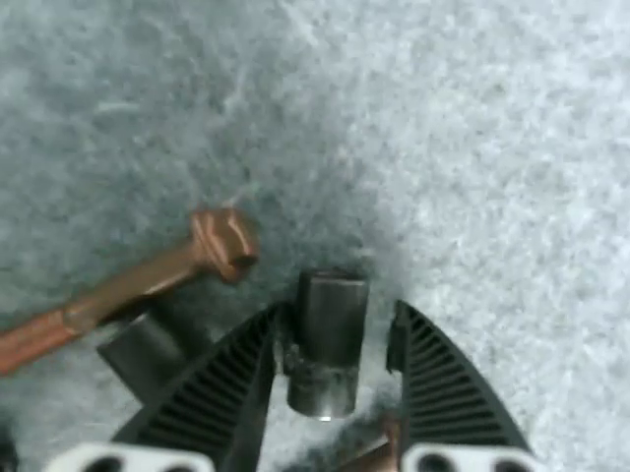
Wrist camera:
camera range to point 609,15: 119 millimetres
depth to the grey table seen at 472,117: 118 millimetres
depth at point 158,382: 106 millimetres
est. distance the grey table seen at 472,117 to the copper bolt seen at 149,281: 92 millimetres
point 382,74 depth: 115 millimetres
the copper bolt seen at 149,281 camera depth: 104 millimetres
